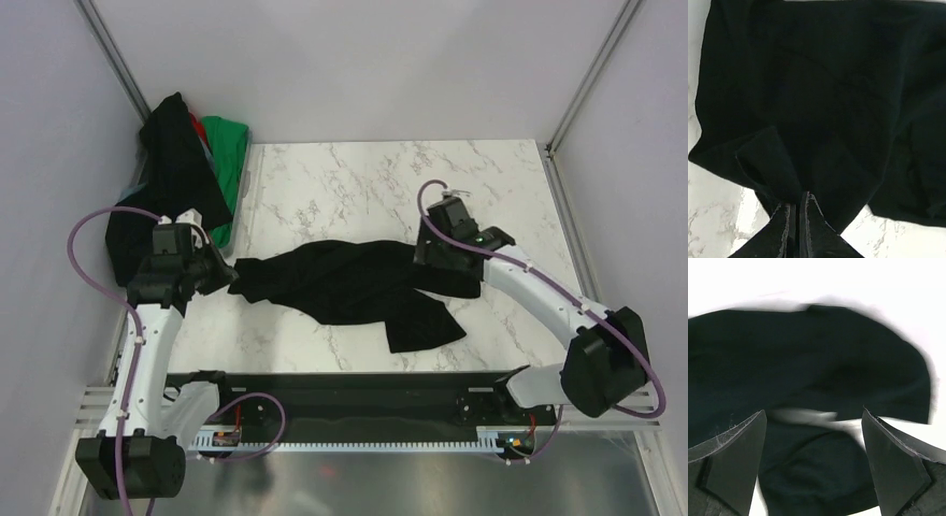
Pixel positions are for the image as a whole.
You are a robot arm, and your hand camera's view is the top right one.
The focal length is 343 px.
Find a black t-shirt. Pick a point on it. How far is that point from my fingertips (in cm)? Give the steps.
Where the fingertips would meet: pixel (797, 201), depth ~ 14.9 cm
Black t-shirt: pixel (867, 113), depth ~ 31.1 cm
Ahead = object depth - fingertip depth = 31.1 - 14.9 = 16.2 cm
Right of the fingertips ~ 6.1 cm
Down from the fingertips ~ -6.0 cm
Total distance = sqrt(ahead**2 + right**2 + down**2) = sqrt(16.2**2 + 6.1**2 + (-6.0)**2) = 18.3 cm
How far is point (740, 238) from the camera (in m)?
0.316
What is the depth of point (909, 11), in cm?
31.5
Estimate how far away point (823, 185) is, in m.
0.304
